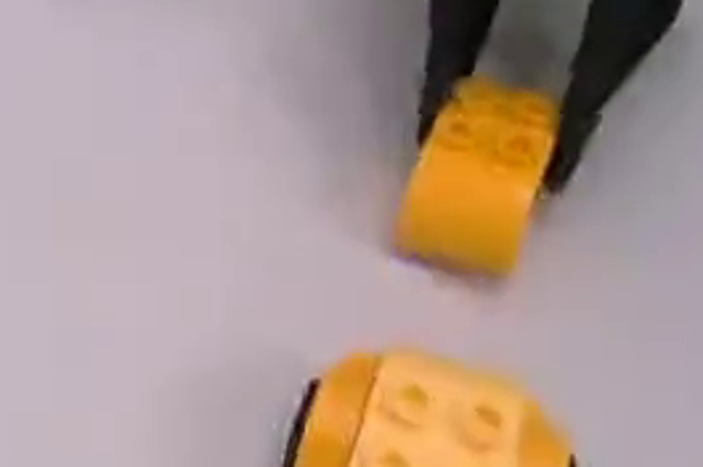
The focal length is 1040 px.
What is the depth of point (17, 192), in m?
0.300
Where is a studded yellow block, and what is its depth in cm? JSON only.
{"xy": [470, 195], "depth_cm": 27.0}
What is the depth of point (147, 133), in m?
0.317
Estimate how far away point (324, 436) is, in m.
0.220
